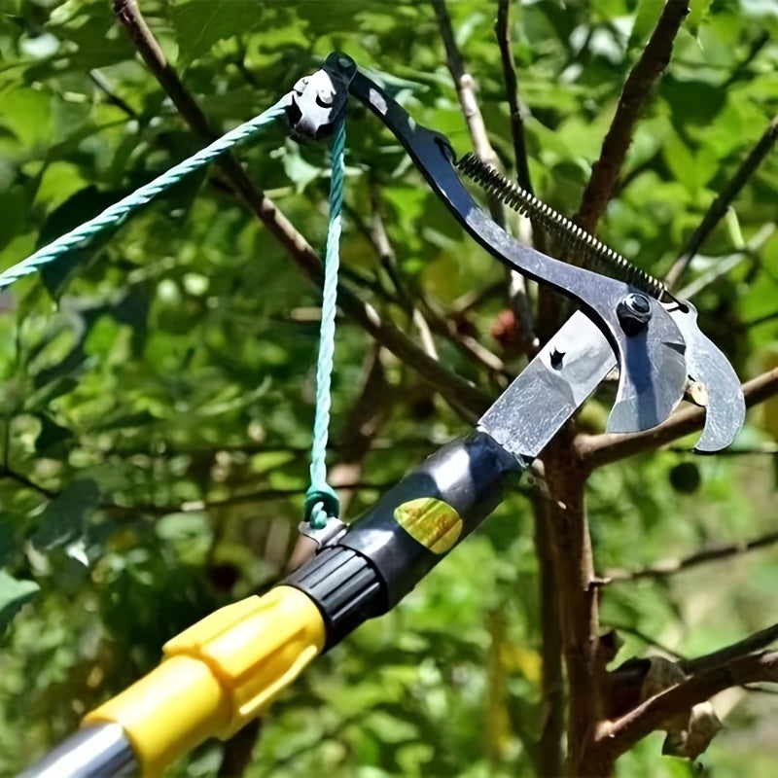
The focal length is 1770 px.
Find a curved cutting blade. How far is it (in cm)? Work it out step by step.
Location: (713, 384)
Opposite edges: (688, 302), (728, 444)
Size in the image = √((728 - 688)² + (444 - 302)²) = 148 px
Real size ≈ 6.4 cm
Depth = focal length × real size / size in the image = 1770 × 6.4 / 148 = 76.5 cm
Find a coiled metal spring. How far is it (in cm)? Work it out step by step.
Location: (559, 226)
Opposite edges: (460, 159), (674, 298)
Size in the image = √((674 - 460)² + (298 - 159)²) = 255 px
Real size ≈ 11.6 cm
Depth = focal length × real size / size in the image = 1770 × 11.6 / 255 = 80.5 cm
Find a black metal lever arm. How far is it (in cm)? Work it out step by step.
Location: (578, 284)
Opposite edges: (330, 56), (680, 398)
Size in the image = √((680 - 330)² + (398 - 56)²) = 489 px
Real size ≈ 21.1 cm
Depth = focal length × real size / size in the image = 1770 × 21.1 / 489 = 76.4 cm
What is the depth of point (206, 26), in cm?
92.0
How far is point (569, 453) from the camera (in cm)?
98.6
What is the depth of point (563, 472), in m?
0.987
